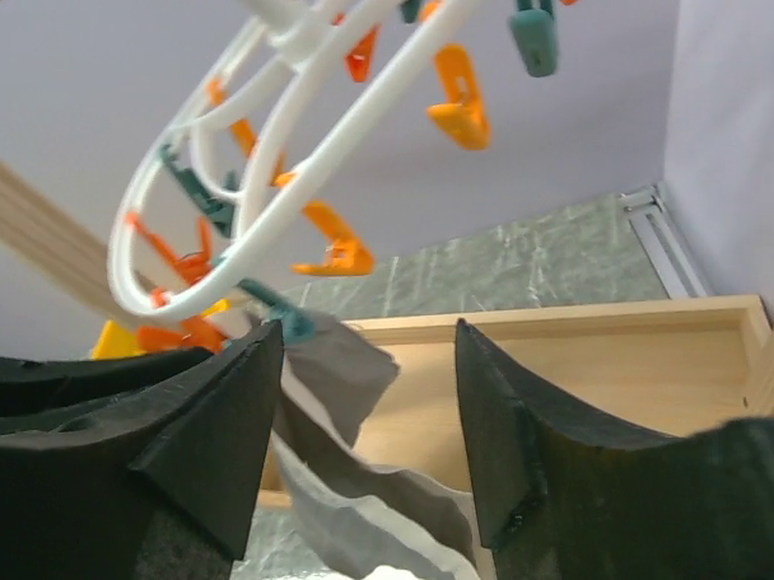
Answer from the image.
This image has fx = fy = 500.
How close are the fingertips to the teal clothespin @ (x=534, y=20), distance-wise (mm)? Reply in plain English. The teal clothespin @ (x=534, y=20) lies roughly 145 mm from the fingertips.
Is the orange clothespin @ (x=460, y=118) on the gripper's line, within 20 mm? (Y/N) N
